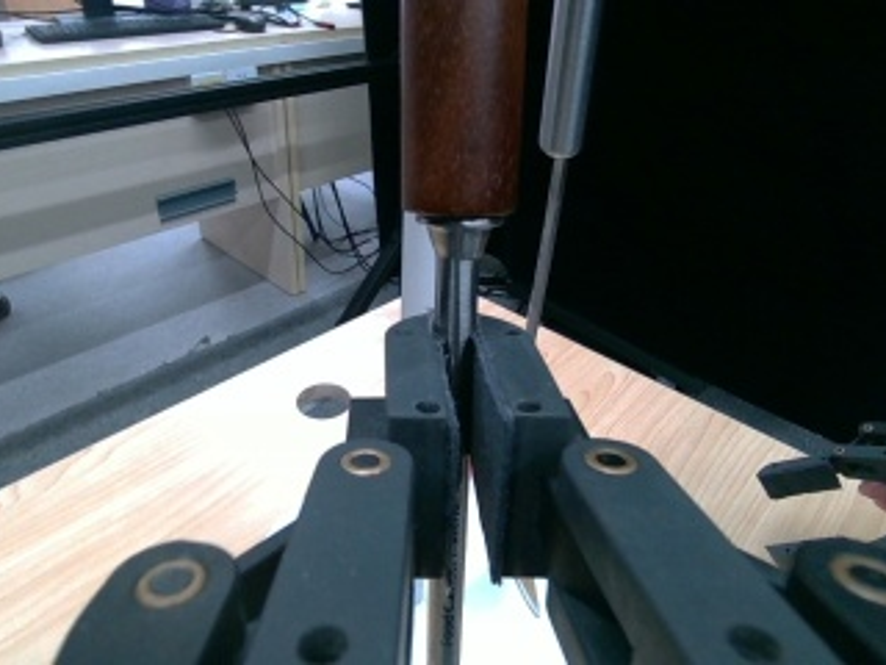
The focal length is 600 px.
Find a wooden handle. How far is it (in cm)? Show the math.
Pixel: (460, 34)
Edges: (402, 109), (521, 109)
Span in pixels = 521 - 402 = 119 px
True span ≈ 1.8 cm
Depth = focal length · true span / span in pixels = 600 · 1.8 / 119 = 9.1 cm
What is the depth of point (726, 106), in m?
1.042
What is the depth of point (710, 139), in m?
1.079
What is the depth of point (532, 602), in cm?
36.8
